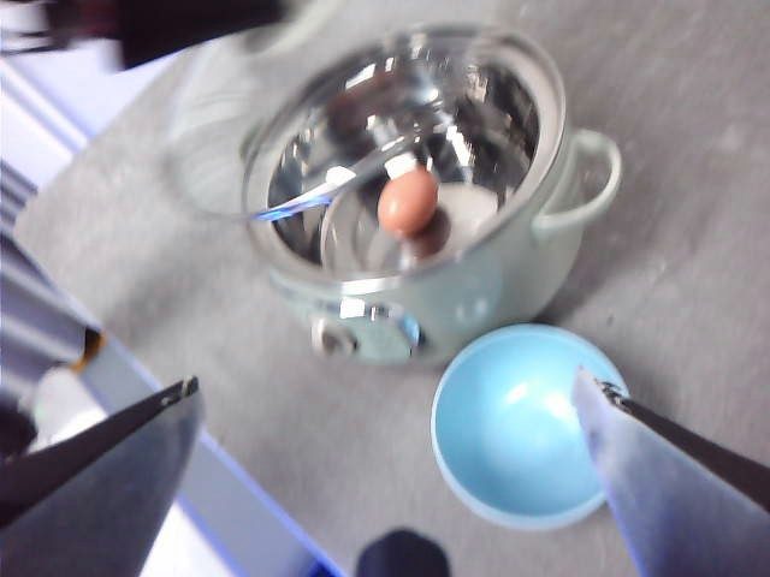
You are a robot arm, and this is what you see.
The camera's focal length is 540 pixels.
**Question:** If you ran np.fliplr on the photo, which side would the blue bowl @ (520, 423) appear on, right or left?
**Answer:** Left.

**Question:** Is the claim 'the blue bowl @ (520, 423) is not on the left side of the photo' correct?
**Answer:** Yes.

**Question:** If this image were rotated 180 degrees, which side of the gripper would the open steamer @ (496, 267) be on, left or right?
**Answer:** Left.

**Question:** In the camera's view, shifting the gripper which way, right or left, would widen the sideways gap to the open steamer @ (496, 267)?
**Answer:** Left.

